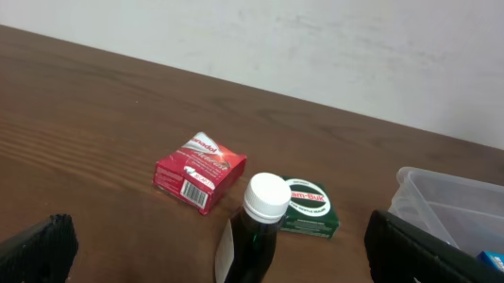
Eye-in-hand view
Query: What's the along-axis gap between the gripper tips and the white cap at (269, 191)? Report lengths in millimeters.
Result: 92 millimeters
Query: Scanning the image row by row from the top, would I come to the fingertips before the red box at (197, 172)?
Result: no
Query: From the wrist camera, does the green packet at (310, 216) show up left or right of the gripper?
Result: right
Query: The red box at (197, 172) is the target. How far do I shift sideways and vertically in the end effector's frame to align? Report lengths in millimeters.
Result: left: 17 millimeters, then down: 117 millimeters
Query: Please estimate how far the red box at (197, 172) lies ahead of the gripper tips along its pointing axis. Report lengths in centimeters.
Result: 19.1 centimeters
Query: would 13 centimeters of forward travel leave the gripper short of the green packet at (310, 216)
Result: yes
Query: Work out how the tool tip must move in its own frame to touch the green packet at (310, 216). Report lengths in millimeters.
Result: right: 100 millimeters, then down: 156 millimeters, then forward: 169 millimeters
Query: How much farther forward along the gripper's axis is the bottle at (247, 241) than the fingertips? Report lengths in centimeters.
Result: 8.4 centimeters
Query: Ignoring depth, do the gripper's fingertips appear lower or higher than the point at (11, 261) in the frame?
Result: higher
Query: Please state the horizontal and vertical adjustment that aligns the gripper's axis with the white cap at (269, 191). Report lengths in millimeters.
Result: right: 37 millimeters, then down: 60 millimeters
